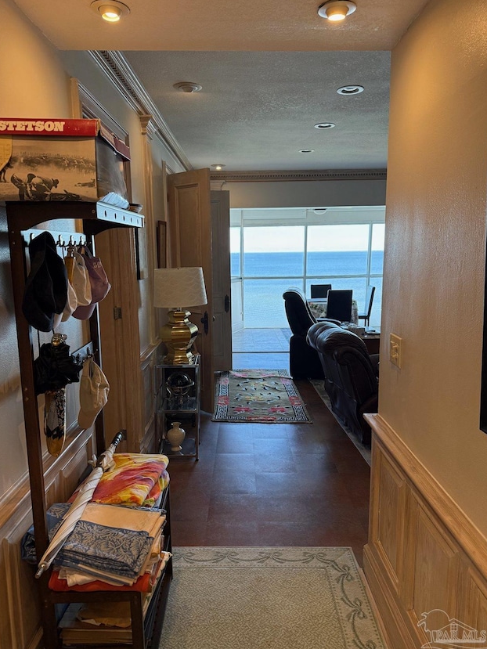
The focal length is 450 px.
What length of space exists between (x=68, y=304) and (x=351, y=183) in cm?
604

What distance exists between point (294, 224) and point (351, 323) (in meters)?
2.95

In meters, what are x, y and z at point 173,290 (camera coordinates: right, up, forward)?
(-0.53, 0.25, 3.35)

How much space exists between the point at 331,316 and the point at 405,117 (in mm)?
5424

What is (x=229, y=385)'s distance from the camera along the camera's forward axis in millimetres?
5445

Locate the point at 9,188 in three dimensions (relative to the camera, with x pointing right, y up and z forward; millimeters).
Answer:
(-641, 374, 1223)

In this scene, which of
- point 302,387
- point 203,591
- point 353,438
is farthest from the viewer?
point 302,387

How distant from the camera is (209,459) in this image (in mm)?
3481

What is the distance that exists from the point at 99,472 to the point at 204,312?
8.49 ft

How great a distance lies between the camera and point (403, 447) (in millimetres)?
1716

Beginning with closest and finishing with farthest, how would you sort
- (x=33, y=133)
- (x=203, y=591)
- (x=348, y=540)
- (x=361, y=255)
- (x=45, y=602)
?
(x=33, y=133) < (x=45, y=602) < (x=203, y=591) < (x=348, y=540) < (x=361, y=255)

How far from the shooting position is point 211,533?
8.33 ft

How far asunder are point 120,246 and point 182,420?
1.97m

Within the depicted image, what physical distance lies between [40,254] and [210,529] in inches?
75.5

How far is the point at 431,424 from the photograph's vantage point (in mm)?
1463

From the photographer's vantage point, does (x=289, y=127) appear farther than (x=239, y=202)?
No

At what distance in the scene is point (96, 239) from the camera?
9.26ft

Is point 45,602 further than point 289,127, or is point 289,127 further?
point 289,127

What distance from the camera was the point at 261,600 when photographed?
2039mm

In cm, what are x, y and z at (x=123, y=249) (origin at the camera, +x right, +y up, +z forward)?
(-78, 49, 288)

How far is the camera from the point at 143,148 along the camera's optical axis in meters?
3.36

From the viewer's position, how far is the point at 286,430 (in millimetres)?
4033
